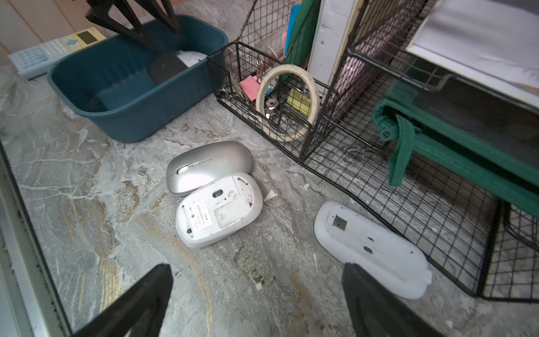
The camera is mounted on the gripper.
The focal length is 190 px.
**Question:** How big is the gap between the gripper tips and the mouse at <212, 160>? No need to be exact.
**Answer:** 17 centimeters.

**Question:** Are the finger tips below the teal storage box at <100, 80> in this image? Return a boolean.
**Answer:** True.

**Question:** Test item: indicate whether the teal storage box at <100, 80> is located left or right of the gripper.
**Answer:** Left.

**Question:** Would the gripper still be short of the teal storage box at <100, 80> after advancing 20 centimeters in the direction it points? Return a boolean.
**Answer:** True

